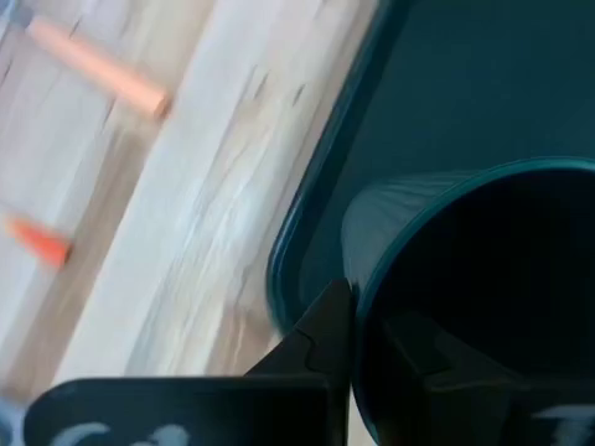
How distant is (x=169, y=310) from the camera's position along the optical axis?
290mm

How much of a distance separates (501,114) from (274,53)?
16.8 centimetres

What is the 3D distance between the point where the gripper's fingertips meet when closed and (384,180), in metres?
0.186

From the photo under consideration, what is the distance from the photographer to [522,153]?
277 mm

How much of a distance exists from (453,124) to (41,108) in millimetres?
296

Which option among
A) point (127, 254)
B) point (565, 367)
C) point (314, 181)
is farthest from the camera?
point (127, 254)

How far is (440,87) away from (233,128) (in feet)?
0.494

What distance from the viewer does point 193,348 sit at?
0.288 m

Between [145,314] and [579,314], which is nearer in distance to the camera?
[579,314]

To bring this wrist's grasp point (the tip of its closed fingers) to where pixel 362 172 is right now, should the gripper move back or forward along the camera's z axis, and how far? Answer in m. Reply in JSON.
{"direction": "forward", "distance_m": 0.174}

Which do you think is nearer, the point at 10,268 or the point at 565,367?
the point at 565,367

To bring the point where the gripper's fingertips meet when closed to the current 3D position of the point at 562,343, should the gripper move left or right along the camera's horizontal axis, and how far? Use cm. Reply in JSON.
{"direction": "right", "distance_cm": 6.9}

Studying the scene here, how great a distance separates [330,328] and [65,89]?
30.5 cm

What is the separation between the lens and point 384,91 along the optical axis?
0.283 meters

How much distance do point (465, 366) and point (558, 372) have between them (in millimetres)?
83

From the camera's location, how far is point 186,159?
0.292m

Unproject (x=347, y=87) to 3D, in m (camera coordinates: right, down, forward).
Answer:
(0.034, -0.091, 0.268)

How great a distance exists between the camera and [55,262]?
0.293 metres

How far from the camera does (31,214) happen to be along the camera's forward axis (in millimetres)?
296

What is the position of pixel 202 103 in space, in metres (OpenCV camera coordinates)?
(-0.068, -0.086, 0.292)

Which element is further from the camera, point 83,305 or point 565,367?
point 83,305

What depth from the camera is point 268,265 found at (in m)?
0.279

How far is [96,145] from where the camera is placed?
0.295 m

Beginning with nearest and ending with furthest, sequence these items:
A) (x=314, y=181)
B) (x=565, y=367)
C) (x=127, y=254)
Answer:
(x=565, y=367) < (x=314, y=181) < (x=127, y=254)

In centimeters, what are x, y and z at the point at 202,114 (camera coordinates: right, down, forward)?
(-6.8, -7.8, 29.2)

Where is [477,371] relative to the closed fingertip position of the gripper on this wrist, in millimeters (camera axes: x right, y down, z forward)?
(11, 2, -51)

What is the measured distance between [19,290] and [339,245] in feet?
0.760
